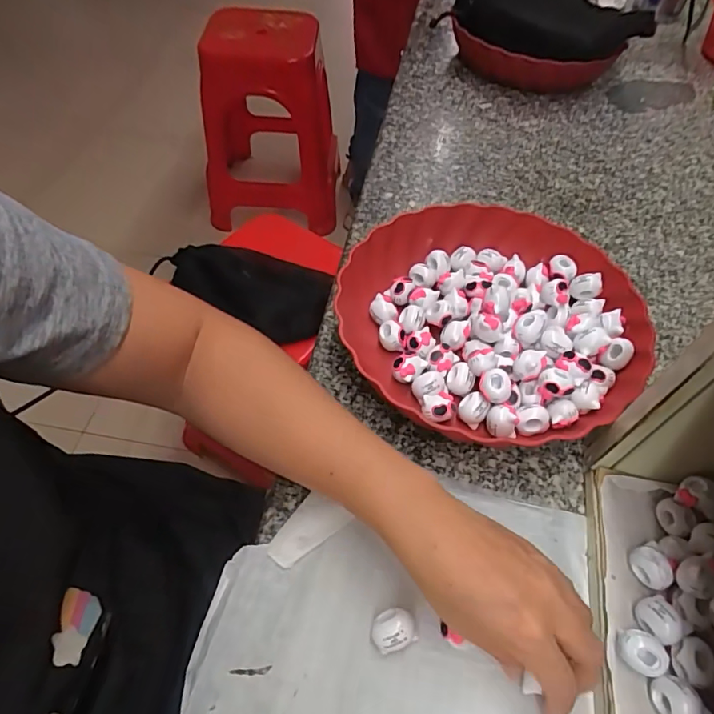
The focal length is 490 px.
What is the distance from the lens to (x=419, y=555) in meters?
0.243

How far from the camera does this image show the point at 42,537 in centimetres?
24.8

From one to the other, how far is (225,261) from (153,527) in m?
0.509

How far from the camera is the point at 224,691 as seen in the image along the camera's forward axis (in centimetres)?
26.0

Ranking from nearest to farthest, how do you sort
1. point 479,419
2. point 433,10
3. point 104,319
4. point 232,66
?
1. point 104,319
2. point 479,419
3. point 433,10
4. point 232,66

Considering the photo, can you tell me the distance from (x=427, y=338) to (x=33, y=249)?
264 millimetres

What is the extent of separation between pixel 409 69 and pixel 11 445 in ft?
2.410

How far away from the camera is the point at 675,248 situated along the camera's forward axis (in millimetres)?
514

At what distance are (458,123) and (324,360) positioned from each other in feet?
1.402

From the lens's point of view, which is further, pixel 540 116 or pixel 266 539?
pixel 540 116

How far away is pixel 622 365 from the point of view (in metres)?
0.376

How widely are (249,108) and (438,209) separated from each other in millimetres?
1635

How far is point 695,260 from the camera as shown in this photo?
19.74 inches

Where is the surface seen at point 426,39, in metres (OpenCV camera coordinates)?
(0.113, -0.503, 0.818)

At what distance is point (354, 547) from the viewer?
30.7 cm

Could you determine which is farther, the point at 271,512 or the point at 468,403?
the point at 468,403

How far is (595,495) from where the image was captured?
12.78 inches

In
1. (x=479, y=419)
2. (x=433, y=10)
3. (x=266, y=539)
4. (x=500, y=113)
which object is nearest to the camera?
(x=266, y=539)

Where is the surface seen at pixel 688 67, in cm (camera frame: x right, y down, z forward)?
(52.0, -44.8, 78.5)

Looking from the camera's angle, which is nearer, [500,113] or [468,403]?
[468,403]

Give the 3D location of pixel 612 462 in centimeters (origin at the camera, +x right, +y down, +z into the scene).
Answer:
(17.5, 7.2, 32.2)

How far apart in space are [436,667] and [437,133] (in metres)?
0.599

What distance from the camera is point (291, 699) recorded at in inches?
10.15
